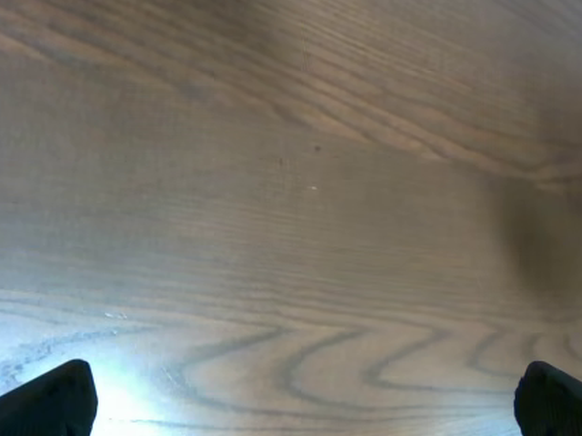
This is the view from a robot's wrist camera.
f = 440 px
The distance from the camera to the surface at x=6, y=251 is 11.8 in.
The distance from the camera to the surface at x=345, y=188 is 16.2 in.
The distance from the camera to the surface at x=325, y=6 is 15.7 in.
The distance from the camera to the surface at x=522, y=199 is 20.4 in.
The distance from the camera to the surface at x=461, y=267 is 18.8 in.
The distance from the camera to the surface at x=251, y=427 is 14.9 in.
